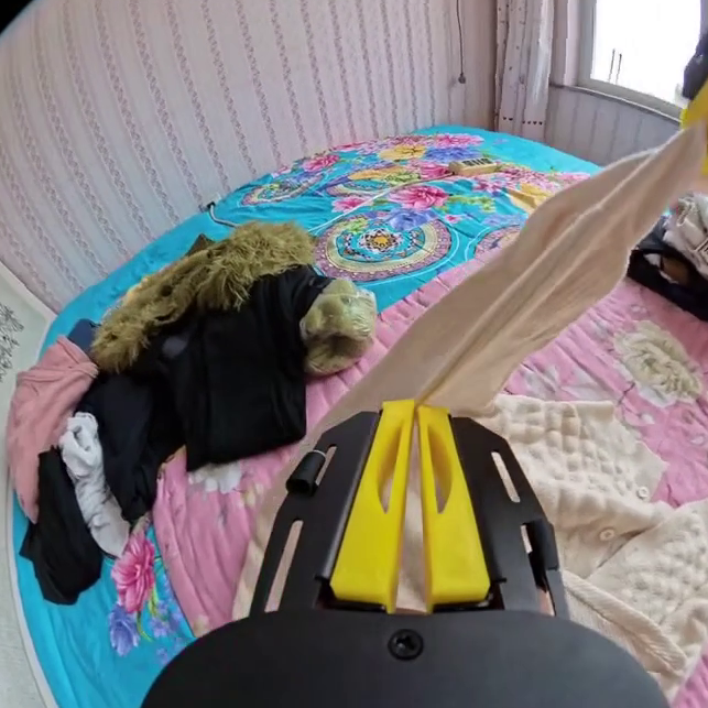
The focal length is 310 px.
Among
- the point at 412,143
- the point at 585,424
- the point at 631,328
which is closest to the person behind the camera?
the point at 585,424

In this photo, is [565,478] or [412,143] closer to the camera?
[565,478]

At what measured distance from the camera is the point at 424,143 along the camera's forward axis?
1310mm

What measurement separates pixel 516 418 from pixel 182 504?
0.520 m

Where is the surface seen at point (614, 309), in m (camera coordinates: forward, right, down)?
(0.466, 0.503, -0.108)

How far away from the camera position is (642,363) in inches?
15.33

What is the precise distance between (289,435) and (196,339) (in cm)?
25.1

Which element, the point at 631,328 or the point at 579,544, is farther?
the point at 631,328

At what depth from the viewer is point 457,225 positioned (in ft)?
2.437

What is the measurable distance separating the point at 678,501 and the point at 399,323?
541 millimetres

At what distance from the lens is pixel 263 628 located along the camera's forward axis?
44 millimetres

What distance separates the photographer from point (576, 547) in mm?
244

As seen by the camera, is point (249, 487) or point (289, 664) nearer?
point (289, 664)

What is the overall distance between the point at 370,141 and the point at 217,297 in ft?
4.701

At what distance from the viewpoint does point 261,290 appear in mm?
510

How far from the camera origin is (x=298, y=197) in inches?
41.72

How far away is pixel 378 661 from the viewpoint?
1.43 inches

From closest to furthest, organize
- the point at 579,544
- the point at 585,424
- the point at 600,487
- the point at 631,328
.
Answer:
the point at 579,544 < the point at 600,487 < the point at 585,424 < the point at 631,328

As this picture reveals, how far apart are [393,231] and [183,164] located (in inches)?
43.93

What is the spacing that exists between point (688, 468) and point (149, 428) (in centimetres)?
89.6

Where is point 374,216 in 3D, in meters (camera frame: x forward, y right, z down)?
(0.834, 0.046, -0.386)

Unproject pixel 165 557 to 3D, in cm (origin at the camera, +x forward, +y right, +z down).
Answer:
(36.5, -30.6, 28.8)

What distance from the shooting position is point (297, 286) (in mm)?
507
